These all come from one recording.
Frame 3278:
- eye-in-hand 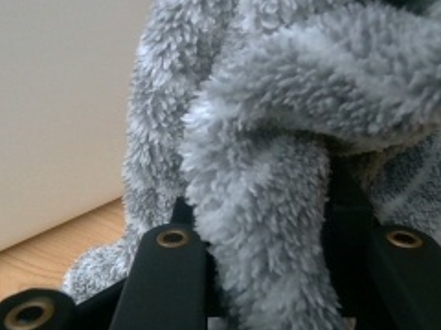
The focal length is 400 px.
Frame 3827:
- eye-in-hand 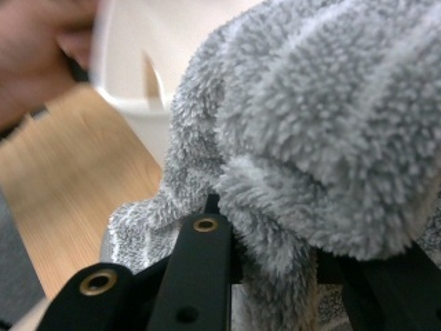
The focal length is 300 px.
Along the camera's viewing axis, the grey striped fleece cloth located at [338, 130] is 0.060 metres out.
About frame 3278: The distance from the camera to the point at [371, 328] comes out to 0.072 metres.
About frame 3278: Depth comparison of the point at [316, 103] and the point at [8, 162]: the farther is the point at [8, 162].
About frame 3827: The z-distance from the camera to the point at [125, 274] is 0.065 metres.
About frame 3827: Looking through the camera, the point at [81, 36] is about 0.229 metres away.
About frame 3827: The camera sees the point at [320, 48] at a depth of 0.061 metres.
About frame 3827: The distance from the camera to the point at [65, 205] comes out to 0.301 metres.
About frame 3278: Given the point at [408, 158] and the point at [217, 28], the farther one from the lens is the point at [408, 158].
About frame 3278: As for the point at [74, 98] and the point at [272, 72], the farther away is the point at [74, 98].
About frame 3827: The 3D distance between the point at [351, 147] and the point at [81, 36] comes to 0.232 metres.
